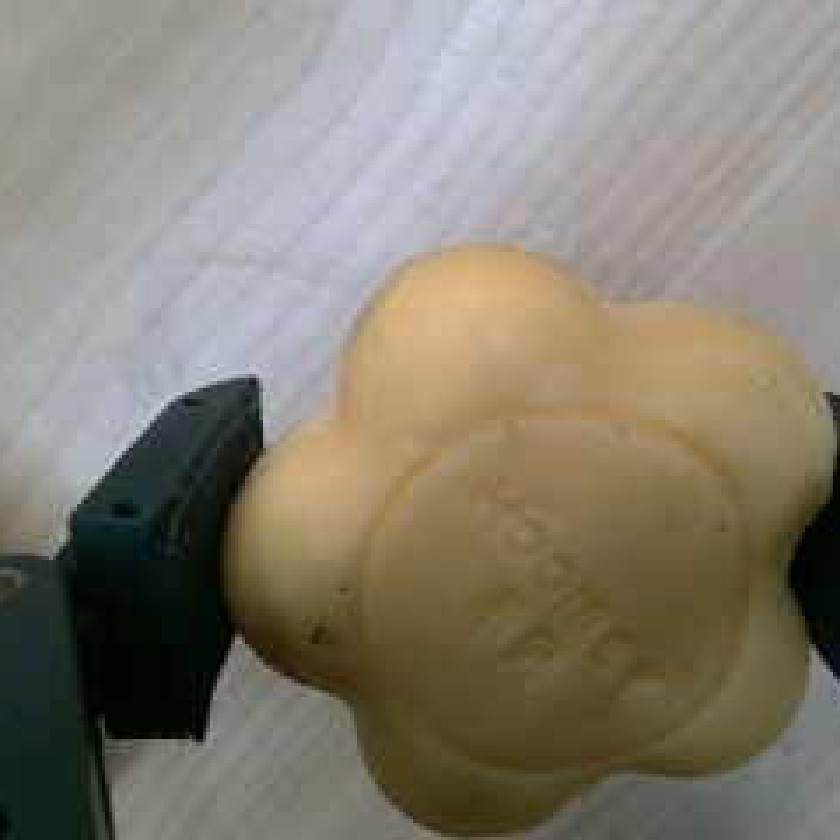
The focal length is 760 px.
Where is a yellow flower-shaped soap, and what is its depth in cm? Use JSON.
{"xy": [512, 537], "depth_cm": 6.6}
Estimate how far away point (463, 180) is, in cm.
13.5
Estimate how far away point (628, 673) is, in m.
0.068
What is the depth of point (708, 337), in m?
0.071
